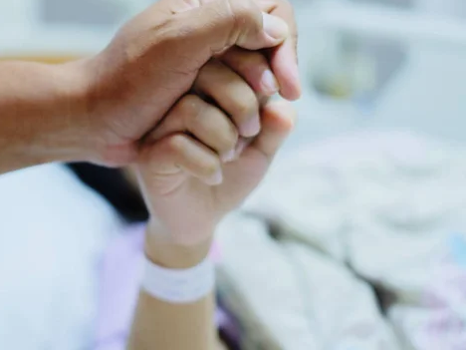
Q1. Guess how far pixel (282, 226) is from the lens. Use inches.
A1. It's 38.0 inches away.

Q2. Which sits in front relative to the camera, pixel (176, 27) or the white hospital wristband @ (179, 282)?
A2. pixel (176, 27)

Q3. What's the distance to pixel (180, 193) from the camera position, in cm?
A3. I'd estimate 77.3 centimetres.

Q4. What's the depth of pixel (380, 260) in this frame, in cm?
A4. Depth: 90.5 centimetres.

